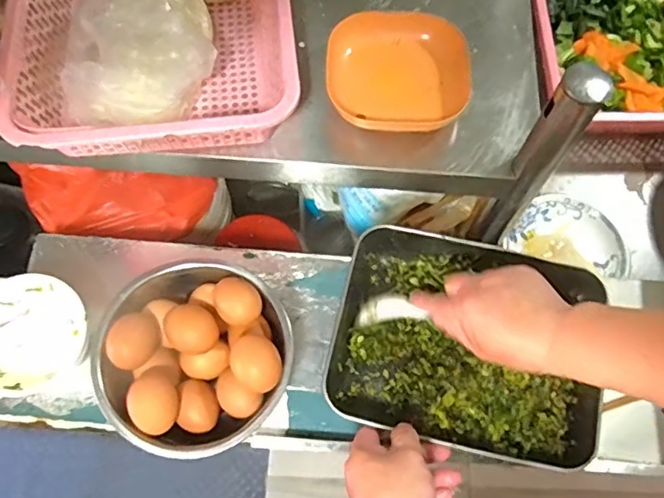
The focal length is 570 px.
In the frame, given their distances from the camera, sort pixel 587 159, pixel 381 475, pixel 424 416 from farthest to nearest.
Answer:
pixel 587 159 > pixel 424 416 > pixel 381 475

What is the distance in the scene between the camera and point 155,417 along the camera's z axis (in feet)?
1.683

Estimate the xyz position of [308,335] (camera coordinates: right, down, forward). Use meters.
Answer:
(-0.023, 0.085, 0.564)

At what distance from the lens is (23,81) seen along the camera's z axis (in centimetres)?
50.8

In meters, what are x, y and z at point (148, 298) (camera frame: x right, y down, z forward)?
(-0.177, 0.048, 0.554)

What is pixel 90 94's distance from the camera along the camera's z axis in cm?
50.3

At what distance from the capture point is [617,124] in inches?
41.04

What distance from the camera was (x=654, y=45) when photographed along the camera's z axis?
58.12 inches

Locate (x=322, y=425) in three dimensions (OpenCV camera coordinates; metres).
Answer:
(-0.009, 0.175, 0.567)

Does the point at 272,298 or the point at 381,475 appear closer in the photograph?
the point at 381,475

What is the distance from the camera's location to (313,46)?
82.5cm

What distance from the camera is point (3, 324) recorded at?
1.870ft

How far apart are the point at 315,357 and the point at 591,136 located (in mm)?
816

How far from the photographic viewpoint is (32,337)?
58.5cm

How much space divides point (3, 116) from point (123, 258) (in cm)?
19.6

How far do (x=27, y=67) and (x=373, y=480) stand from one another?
0.465 m

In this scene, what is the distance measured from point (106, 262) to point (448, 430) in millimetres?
395

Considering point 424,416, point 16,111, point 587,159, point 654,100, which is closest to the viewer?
point 16,111

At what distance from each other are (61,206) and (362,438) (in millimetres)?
447

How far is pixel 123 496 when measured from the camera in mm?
1394

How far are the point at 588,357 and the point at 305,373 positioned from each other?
10.23 inches

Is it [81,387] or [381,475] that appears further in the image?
[81,387]
